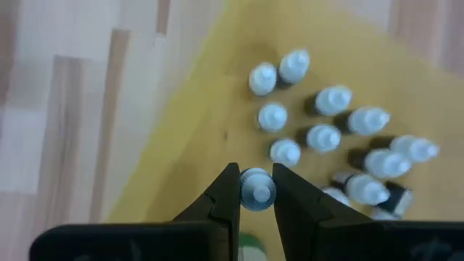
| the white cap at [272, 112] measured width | 0.8 inches |
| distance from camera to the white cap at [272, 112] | 5.9 inches |
